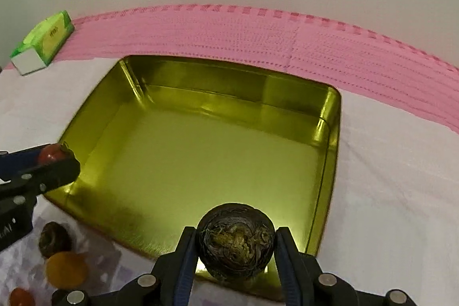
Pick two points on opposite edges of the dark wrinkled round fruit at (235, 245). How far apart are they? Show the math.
Real span ≈ 3.7 cm
Opposite edges: (235, 203), (235, 281)
Apparent span = 281 − 203 = 78 px
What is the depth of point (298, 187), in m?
0.208
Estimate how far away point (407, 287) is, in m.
0.158
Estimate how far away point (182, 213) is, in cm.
20.3
